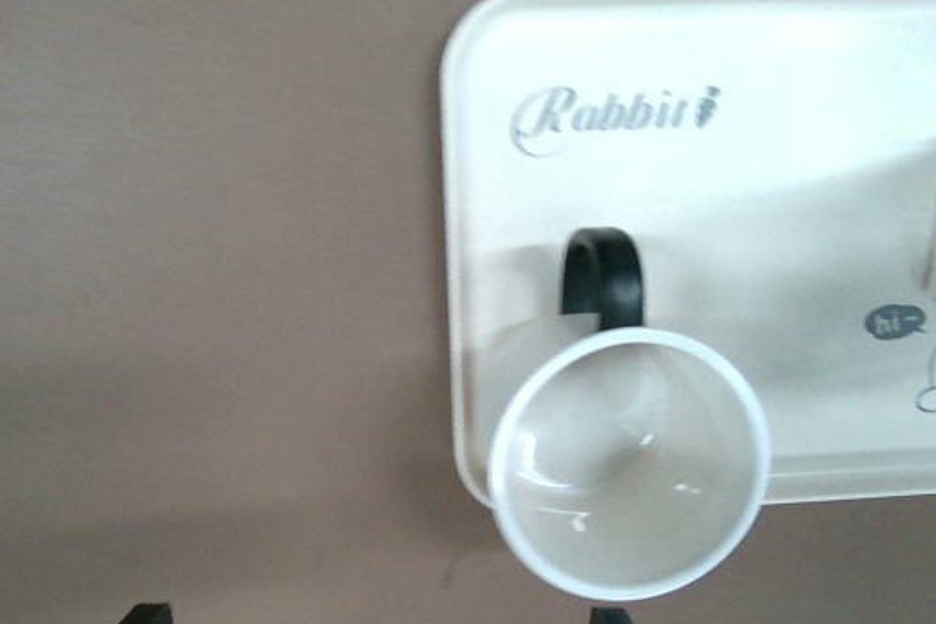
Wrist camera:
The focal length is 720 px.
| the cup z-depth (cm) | 33 |
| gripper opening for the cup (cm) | 9 |
